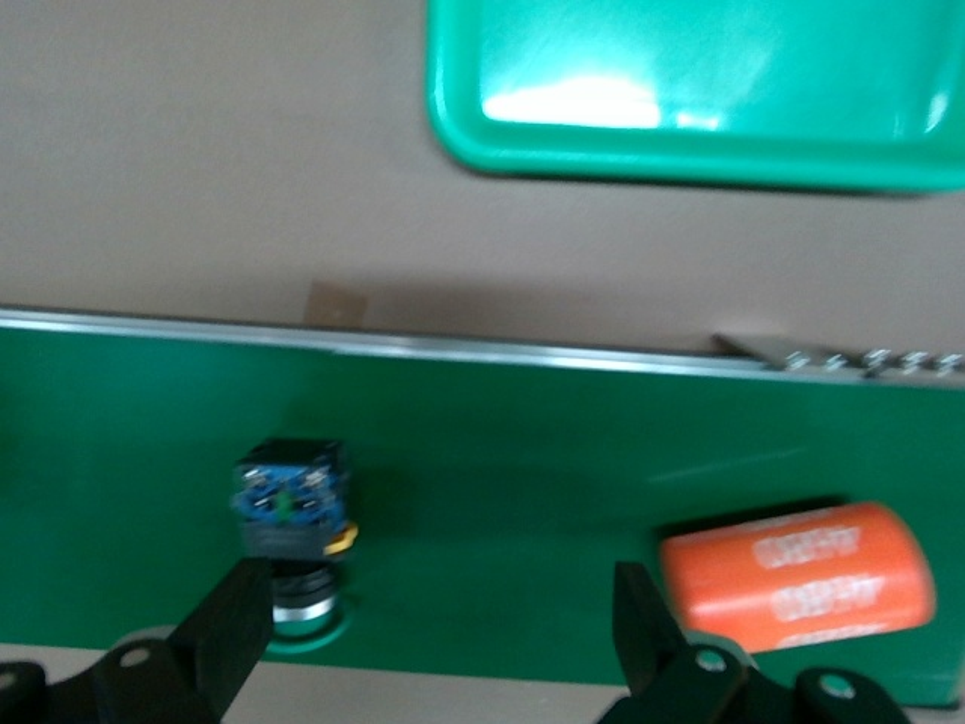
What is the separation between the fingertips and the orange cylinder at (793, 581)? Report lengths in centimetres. 13.9 cm
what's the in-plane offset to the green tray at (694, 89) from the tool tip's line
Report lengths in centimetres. right: 10.6 cm, up: 17.1 cm
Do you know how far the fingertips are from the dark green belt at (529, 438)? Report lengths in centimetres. 7.8 cm
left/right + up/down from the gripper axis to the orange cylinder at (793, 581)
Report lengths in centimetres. right: 12.7 cm, down: 2.8 cm
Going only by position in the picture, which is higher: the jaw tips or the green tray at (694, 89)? the green tray at (694, 89)
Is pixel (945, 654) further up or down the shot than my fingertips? down
